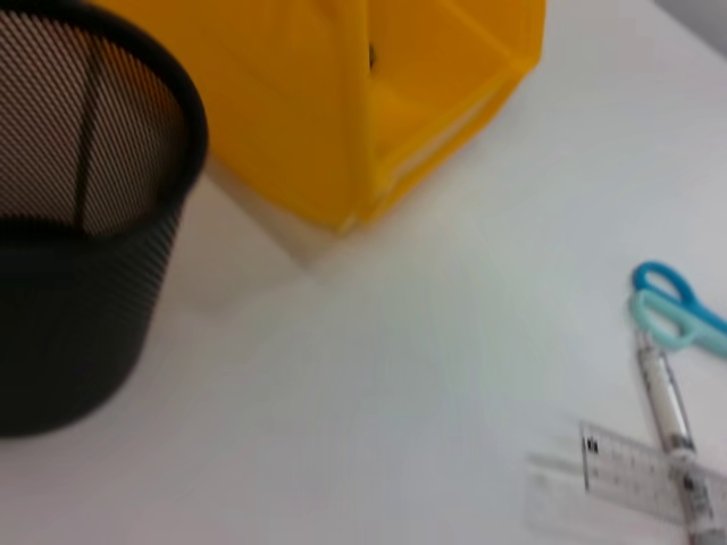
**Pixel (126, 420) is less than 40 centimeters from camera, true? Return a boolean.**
True

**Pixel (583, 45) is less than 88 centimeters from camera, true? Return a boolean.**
True

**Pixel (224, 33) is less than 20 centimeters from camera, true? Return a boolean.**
False

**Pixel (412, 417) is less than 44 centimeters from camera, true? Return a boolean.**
True

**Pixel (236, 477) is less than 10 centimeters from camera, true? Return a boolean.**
False

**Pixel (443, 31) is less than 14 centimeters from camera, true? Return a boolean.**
False

